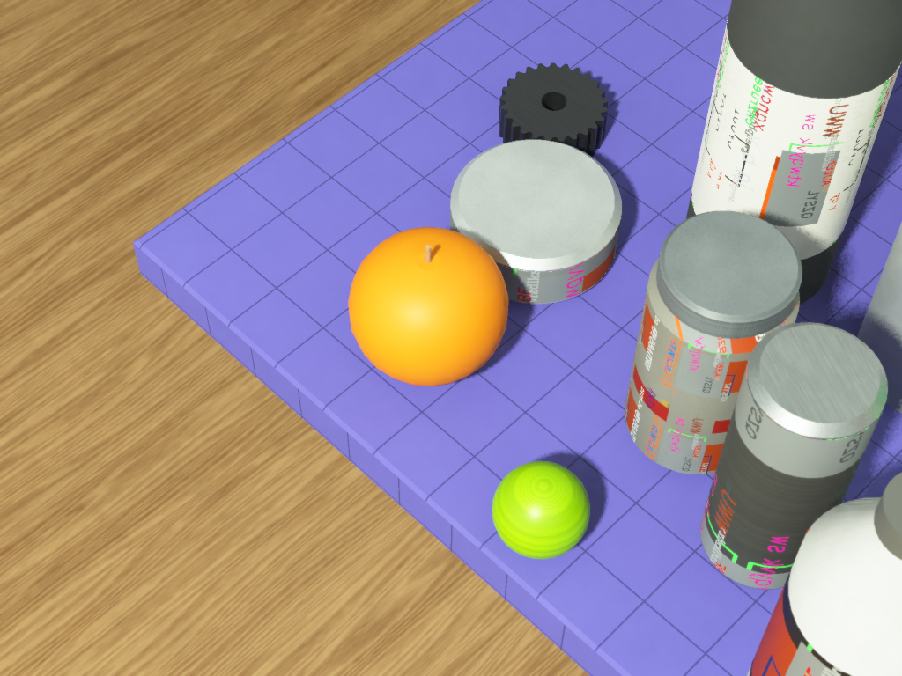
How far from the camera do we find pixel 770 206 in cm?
70.0

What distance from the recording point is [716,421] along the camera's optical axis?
665 millimetres

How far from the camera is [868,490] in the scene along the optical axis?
2.314ft

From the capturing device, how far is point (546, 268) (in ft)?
2.421

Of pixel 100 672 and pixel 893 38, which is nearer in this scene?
pixel 893 38

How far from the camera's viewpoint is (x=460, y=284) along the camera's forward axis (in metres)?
0.689

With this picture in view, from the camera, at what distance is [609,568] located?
0.681 metres

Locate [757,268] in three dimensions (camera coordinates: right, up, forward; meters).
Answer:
(0.124, 0.028, 0.624)

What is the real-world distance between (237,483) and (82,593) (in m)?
0.214

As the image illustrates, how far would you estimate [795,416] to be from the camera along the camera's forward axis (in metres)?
0.570

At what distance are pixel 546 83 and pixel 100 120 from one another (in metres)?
1.412

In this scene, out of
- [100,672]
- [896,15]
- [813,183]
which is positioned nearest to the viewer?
[896,15]

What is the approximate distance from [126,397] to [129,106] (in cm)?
48.5

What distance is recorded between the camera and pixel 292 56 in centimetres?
219.4

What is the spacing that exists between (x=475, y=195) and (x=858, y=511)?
287mm

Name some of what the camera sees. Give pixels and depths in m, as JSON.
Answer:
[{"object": "can", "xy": [789, 448], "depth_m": 0.579}]

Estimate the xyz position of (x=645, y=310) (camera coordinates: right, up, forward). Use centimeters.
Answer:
(8.2, 1.2, 65.1)

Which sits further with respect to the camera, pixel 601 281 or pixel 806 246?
pixel 601 281
